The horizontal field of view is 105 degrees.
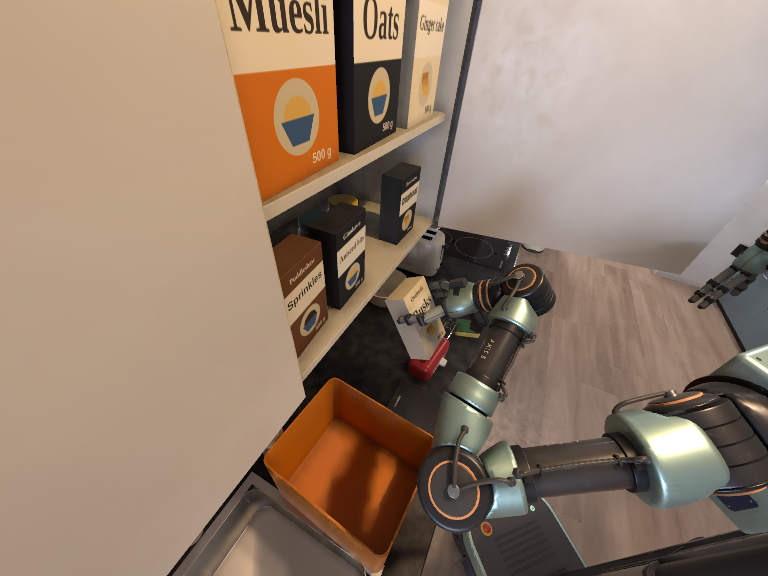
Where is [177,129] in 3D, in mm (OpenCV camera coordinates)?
(-112, -86, 160)

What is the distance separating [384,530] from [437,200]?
0.83 m

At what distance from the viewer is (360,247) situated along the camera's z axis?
53.6 centimetres

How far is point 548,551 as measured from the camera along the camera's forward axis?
119.8 cm

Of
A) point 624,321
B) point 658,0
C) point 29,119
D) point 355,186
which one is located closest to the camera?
point 29,119

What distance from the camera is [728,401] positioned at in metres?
0.36

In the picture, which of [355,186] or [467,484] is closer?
[467,484]

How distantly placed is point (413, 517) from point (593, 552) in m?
1.33

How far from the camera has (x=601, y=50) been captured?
0.52 m

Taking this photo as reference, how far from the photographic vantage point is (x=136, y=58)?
0.444 ft

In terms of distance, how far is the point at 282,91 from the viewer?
0.871 ft

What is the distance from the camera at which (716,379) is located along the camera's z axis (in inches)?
16.41

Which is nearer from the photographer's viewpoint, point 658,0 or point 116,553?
point 116,553

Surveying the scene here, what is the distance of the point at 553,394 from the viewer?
201.2cm

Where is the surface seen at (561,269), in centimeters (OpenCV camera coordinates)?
(187.8, -19.6, 312.5)

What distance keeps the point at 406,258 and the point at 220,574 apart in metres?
1.21

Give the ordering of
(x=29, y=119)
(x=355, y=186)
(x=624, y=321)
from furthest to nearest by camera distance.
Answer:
(x=624, y=321) → (x=355, y=186) → (x=29, y=119)

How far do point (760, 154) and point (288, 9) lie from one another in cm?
82.8

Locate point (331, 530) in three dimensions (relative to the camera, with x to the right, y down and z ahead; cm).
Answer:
(-10.9, 50.3, 61.3)

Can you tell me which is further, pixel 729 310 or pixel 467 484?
pixel 729 310

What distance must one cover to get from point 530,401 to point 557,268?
1745 millimetres

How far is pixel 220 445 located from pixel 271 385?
0.232 ft

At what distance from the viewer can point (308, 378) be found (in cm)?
99.9
